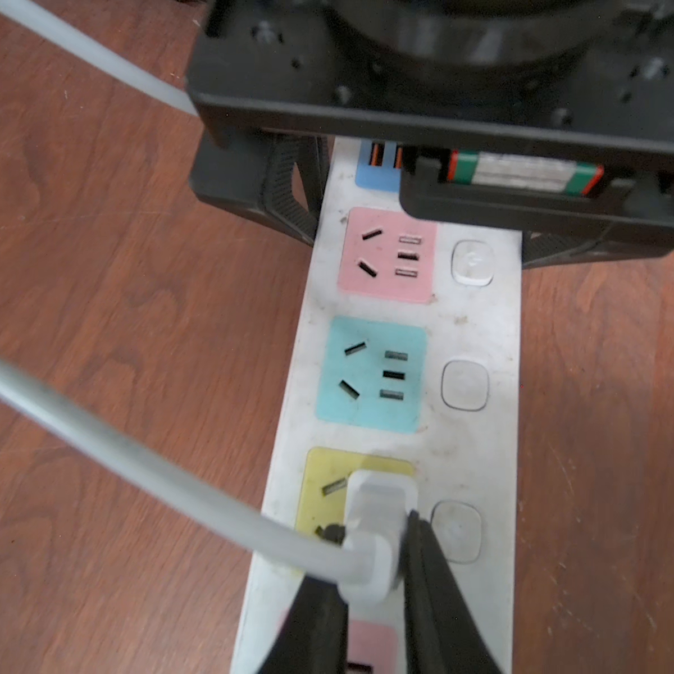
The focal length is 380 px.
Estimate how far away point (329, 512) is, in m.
0.111
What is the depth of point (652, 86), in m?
0.069
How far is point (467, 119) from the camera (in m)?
0.068
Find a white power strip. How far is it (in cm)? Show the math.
Location: (459, 447)
Endpoints: (283, 401), (517, 407)
Size in the image = √((517 - 283)² + (407 - 401)²) = 234 px
Actual size ≈ 7.4 cm
Distance = focal length · actual size / size in the image = 380 · 7.4 / 234 = 12.0 cm
